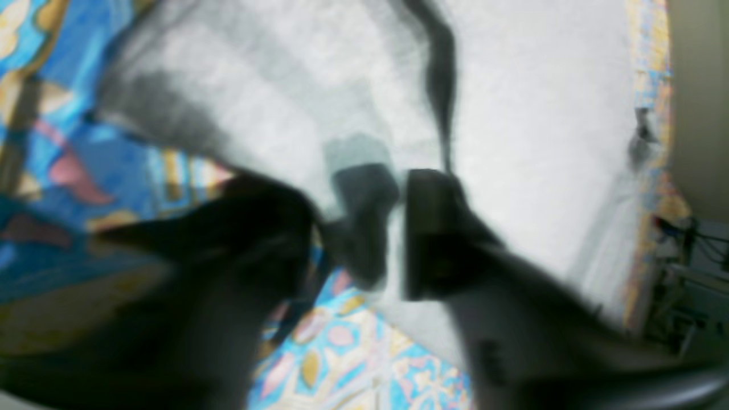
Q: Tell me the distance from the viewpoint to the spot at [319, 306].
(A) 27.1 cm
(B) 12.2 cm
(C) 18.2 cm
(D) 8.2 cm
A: B
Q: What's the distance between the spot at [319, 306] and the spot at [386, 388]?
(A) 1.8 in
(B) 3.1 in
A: B
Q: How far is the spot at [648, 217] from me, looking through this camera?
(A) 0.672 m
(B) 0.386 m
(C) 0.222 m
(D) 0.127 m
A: A
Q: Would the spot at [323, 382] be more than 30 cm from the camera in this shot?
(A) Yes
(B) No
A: B
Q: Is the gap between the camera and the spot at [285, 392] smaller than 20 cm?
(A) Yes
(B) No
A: A
